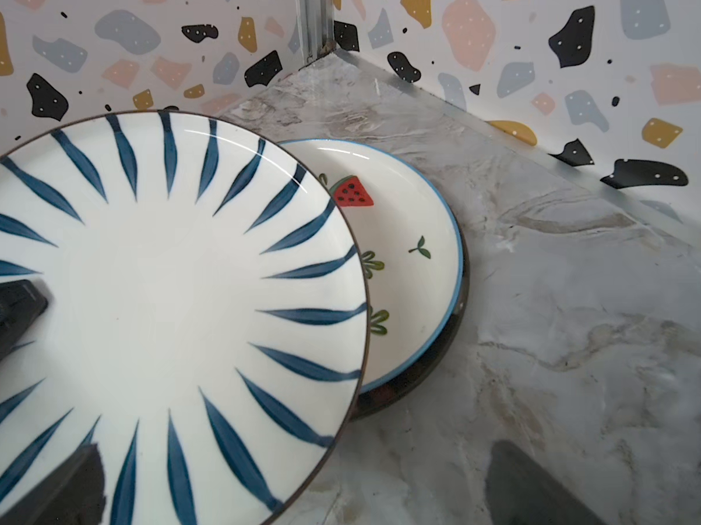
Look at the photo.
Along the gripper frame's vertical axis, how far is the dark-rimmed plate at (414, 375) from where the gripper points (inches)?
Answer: Move the gripper 2.8 inches down.
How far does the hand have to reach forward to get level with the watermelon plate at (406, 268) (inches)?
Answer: 6.4 inches.
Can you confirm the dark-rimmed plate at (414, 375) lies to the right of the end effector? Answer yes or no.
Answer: yes
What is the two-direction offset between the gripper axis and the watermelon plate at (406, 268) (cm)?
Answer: You'd move 7.5 centimeters to the right and 4.5 centimeters down.
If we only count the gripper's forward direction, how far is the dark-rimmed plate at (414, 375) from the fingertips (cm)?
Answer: Estimated 9.8 centimeters.
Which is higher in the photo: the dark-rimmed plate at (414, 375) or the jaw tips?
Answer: In the photo, the dark-rimmed plate at (414, 375) appears higher than the jaw tips.
